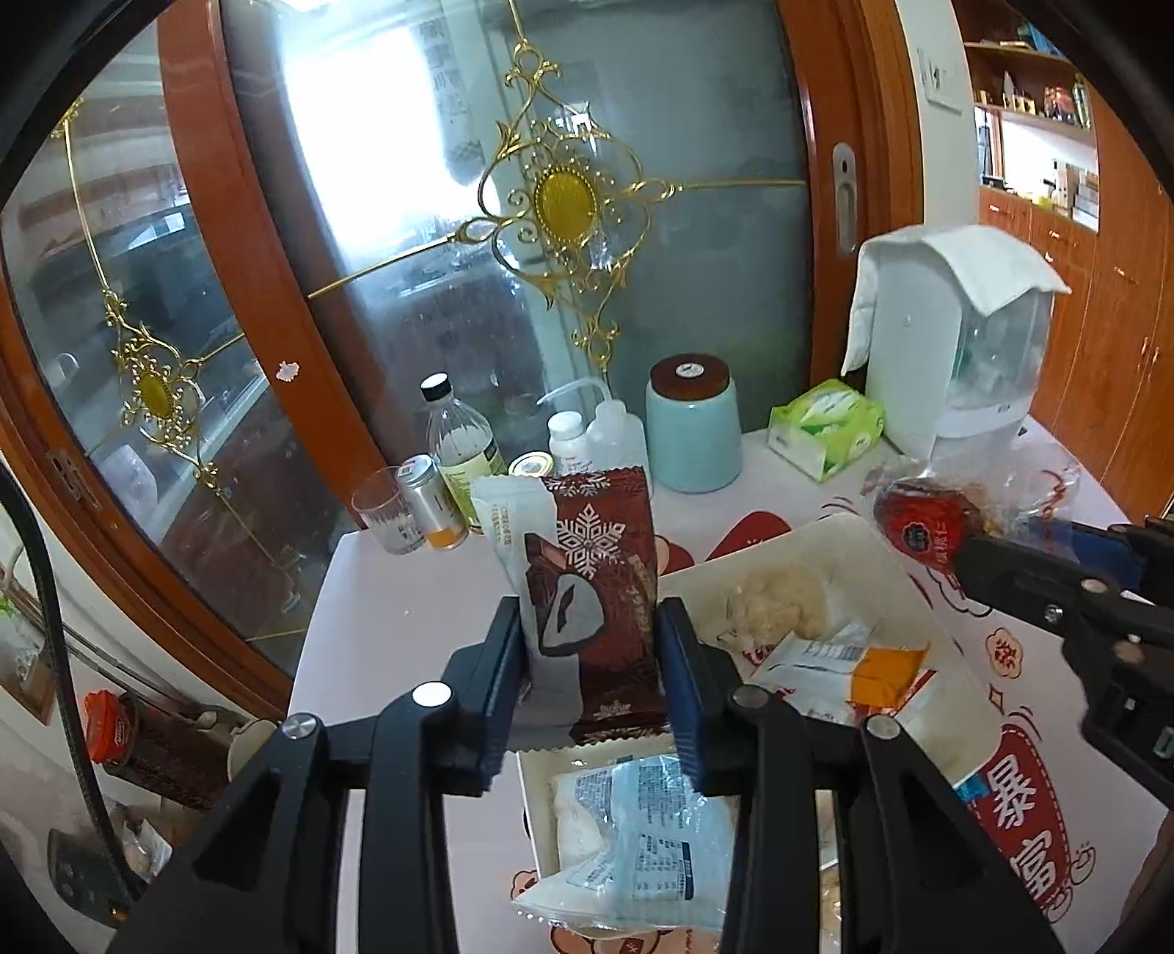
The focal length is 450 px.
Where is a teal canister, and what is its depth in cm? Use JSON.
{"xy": [693, 425], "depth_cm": 45.5}
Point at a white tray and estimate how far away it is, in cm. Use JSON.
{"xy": [828, 532], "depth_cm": 34.8}
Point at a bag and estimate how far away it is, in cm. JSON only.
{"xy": [926, 519], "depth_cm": 10.2}
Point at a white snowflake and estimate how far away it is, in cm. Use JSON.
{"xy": [594, 580], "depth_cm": 11.6}
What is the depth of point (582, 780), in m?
0.257
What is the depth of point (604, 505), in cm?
12.9
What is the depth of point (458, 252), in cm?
41.4
